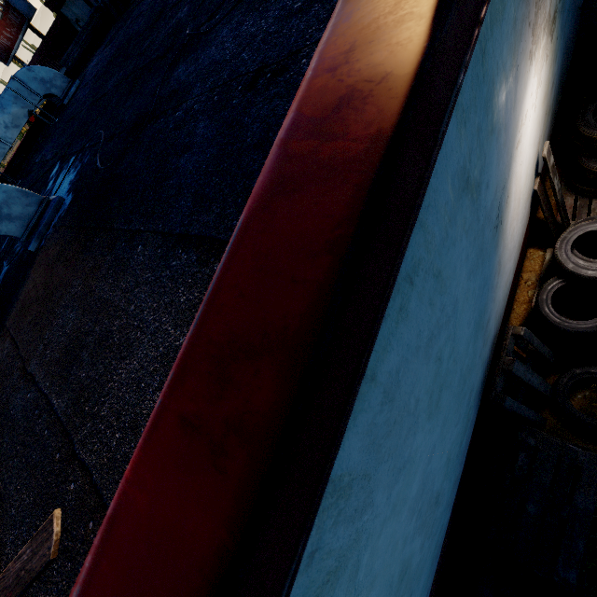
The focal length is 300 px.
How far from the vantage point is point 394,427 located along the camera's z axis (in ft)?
3.61

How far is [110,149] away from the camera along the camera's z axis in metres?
2.35

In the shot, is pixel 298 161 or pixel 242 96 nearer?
pixel 298 161

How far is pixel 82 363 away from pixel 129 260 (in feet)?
1.58

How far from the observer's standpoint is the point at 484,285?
6.66ft

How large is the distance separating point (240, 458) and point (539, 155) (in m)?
4.15

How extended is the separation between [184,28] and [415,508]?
12.5 ft

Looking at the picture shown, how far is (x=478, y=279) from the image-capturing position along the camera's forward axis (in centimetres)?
181

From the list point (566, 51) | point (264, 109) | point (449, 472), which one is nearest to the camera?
point (264, 109)

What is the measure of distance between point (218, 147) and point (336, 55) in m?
0.70

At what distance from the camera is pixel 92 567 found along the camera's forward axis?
57 cm

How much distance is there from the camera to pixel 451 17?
0.62m

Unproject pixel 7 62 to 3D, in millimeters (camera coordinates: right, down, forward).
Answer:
(-12966, -10552, 13320)

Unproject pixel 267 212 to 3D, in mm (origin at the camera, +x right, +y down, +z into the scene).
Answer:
(-70, -193, 669)

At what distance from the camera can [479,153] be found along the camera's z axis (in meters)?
1.31

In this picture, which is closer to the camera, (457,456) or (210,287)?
(210,287)

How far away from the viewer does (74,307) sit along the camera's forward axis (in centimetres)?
155

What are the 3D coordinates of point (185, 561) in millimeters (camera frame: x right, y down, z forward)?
(-176, 408, 464)

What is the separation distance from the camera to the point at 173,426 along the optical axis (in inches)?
23.1

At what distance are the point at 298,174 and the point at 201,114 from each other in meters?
1.22

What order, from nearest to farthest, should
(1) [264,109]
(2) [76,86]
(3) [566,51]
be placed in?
(1) [264,109], (3) [566,51], (2) [76,86]

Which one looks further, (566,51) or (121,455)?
(566,51)

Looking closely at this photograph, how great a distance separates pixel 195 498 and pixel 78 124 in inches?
190
